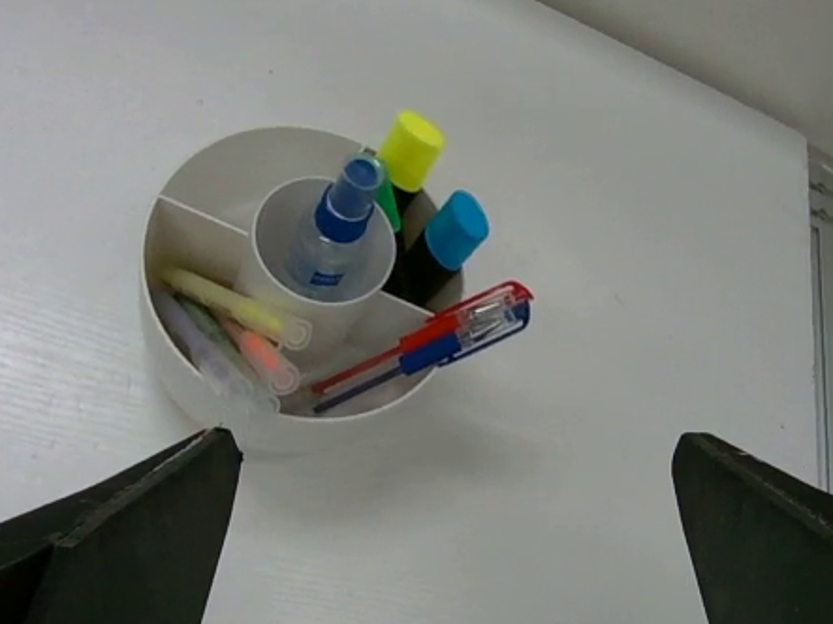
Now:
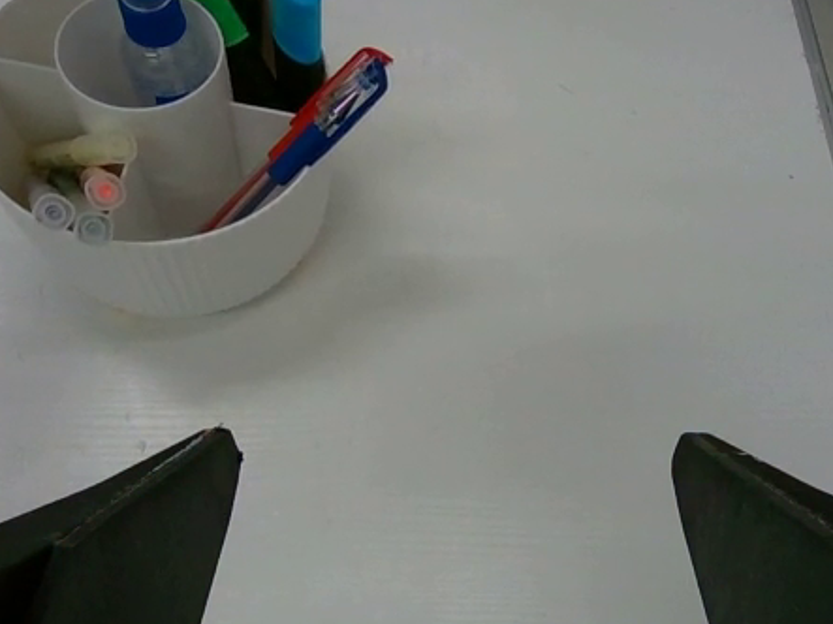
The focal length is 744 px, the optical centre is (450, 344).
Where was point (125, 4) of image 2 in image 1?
[327, 207]
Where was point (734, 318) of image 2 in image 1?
hidden
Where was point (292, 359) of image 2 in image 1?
[342, 503]
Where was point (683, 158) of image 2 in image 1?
[700, 386]
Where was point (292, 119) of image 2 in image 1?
[429, 318]
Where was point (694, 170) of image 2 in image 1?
[707, 399]
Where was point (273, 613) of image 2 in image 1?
out of view
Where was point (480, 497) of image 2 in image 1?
out of view
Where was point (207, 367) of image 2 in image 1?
[266, 494]
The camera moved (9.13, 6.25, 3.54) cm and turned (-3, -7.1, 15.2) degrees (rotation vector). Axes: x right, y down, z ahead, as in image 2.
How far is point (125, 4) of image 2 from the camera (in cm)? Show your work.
Match in image 1: (327, 207)
Lens distortion: small
With the camera's turn undone = (327, 207) rotated by (3, 7.1, -15.2) degrees = (382, 194)
Shift in x = 382 - 125 = 257 px
Pixels from centre = 382 - 450 = -68 px
Depth = (focal length × move right - pixels from centre × move ahead) / shift = (744 × 9.13 - (-68) × 3.54) / 257 = (6792.72 - (-240.72)) / 257 = 7033.44 / 257 = 27.4 cm
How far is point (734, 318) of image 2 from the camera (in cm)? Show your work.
Match in image 1: hidden, so can't triangulate
Depth ≈ 41.9 cm
